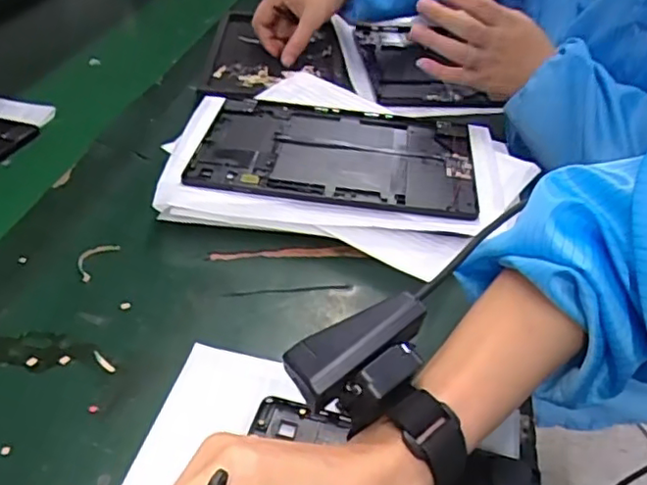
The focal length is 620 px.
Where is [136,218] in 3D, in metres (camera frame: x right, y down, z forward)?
(-0.149, -0.020, 0.494)

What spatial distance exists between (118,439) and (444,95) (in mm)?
522

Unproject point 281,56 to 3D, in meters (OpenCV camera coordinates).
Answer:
(-0.050, -0.225, 0.745)

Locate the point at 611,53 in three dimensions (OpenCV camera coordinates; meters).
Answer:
(0.277, -0.182, 0.594)

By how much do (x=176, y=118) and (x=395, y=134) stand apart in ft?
0.72

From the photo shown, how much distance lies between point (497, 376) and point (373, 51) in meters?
0.60

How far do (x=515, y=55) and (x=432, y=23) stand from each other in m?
0.10

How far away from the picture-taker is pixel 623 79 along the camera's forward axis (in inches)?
22.90

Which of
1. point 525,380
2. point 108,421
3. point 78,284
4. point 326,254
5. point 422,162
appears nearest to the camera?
point 525,380

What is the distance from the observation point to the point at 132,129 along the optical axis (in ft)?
1.96

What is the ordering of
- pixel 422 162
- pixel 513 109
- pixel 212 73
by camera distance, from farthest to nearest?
pixel 212 73 → pixel 513 109 → pixel 422 162

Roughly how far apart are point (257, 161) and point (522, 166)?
232 mm

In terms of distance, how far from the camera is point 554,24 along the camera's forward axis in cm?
66.2

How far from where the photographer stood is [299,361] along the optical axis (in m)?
0.29

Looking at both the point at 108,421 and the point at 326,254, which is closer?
the point at 108,421

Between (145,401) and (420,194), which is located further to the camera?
(420,194)

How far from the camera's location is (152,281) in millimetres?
440

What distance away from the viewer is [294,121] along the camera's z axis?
583 mm

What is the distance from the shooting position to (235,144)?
1.778ft

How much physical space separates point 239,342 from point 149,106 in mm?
345

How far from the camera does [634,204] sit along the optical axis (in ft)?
0.99

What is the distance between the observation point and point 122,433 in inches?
13.38

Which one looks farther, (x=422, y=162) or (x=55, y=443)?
(x=422, y=162)
